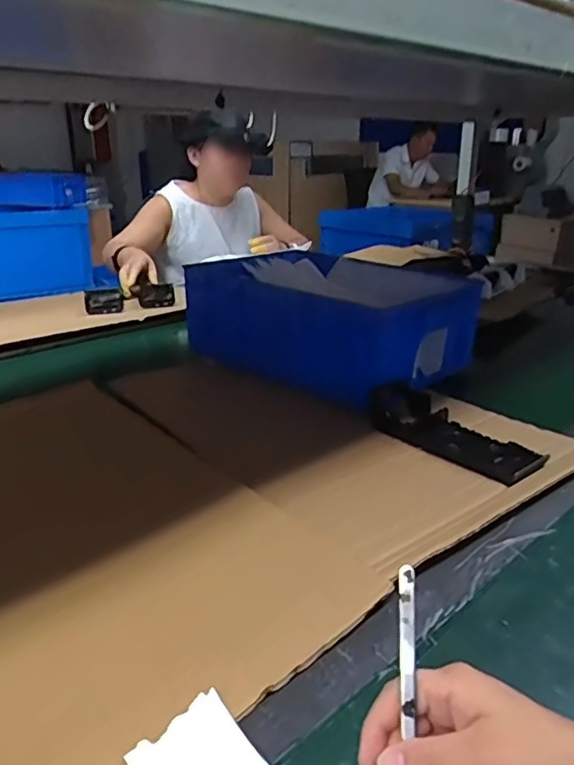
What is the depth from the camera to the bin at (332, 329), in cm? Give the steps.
Opposite edges: (185, 305), (472, 352)
Physical size across the view ≈ 46.5 cm
Apparent size = √((472 - 185)² + (352 - 305)²) = 291 px
Focal length ≈ 600 px
Distance = focal length · physical size / apparent size = 600 · 46.5 / 291 = 95.9 cm
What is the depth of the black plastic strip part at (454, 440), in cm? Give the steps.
Opposite edges: (369, 396), (535, 472)
Physical size across the view ≈ 21.8 cm
Apparent size = √((535 - 369)² + (472 - 396)²) = 183 px
Distance = focal length · physical size / apparent size = 600 · 21.8 / 183 = 71.5 cm
